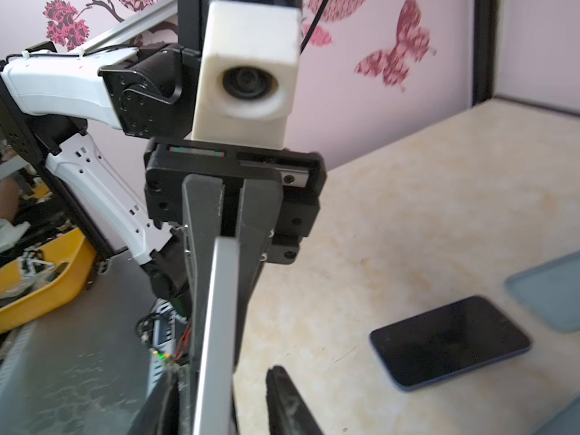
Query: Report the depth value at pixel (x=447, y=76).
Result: approximately 82.4 centimeters
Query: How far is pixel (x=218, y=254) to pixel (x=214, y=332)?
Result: approximately 2.3 centimeters
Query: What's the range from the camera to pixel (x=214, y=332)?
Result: approximately 7.1 centimeters
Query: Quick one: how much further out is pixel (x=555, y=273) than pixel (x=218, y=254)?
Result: approximately 35.5 centimeters
